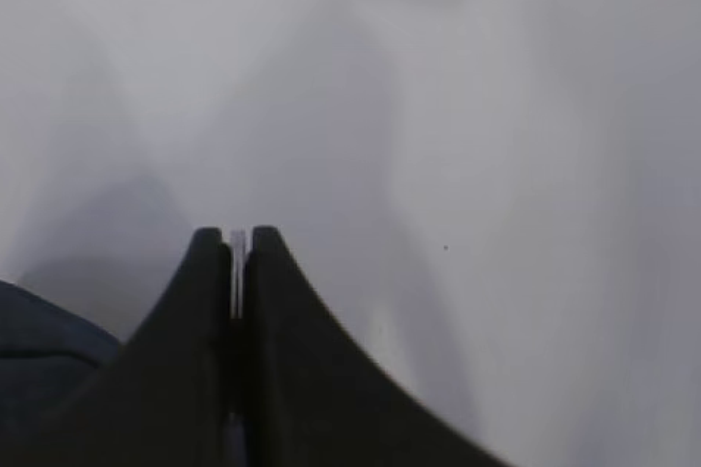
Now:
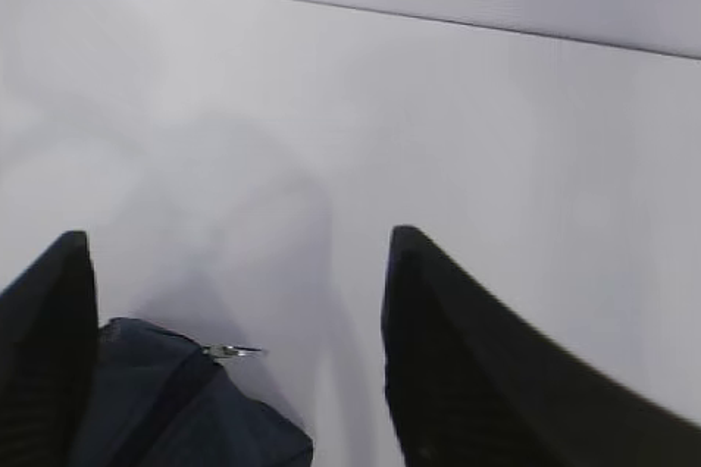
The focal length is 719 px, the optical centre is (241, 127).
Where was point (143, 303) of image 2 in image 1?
[32, 249]
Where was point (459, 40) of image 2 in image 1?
out of view
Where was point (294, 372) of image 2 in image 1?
hidden
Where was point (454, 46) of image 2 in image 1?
out of view
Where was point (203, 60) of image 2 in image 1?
out of view
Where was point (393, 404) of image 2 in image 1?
on the gripper
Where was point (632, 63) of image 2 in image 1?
out of view
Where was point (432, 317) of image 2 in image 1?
on the gripper
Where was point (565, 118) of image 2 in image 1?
out of view
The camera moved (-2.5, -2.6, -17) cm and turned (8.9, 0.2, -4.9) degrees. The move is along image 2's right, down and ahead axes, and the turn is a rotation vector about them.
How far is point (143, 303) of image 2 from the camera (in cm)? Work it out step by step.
Same point in image 1: (32, 249)
Lens distortion: small
Without the rotation = (32, 249) rotated by (-8.9, -0.2, 4.9) degrees = (6, 349)
Disparity in x = 6 - 143 = -137 px
Pixels from centre = 6 - 241 = -235 px
Depth = (focal length * move right - pixels from centre * move ahead) / disparity = (719 * (-2.5) - (-235) * (-17)) / (-137) = (-1797.5 - 3995) / (-137) = -5792.5 / (-137) = 42.3 cm
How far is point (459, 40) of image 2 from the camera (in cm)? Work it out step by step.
Same point in image 1: out of view, so can't triangulate
Estimated depth: about 44.0 cm
